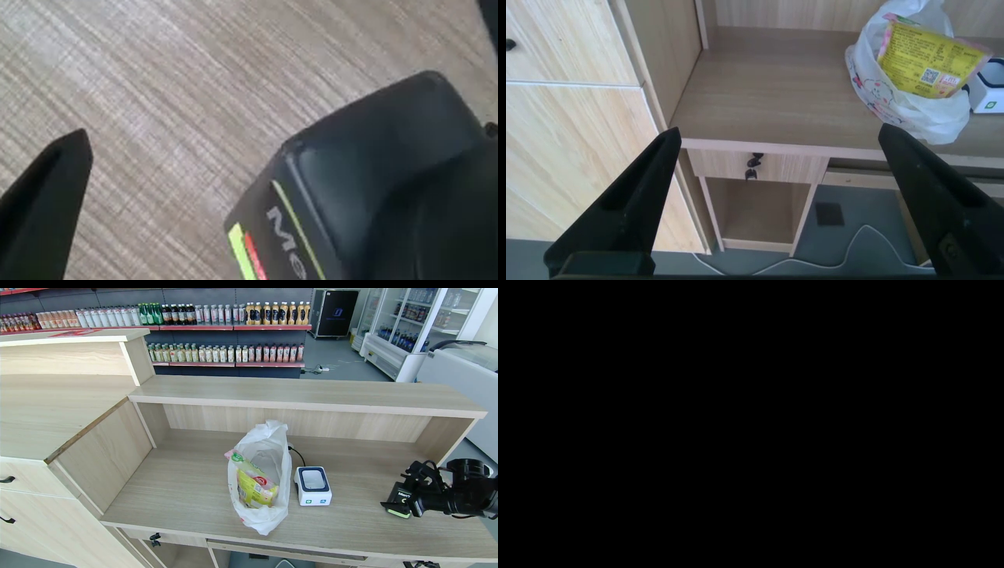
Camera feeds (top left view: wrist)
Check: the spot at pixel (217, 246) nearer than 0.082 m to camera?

No

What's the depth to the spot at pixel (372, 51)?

0.189 m

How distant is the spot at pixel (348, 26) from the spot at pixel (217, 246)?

0.096 m

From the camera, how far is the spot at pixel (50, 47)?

0.190 m

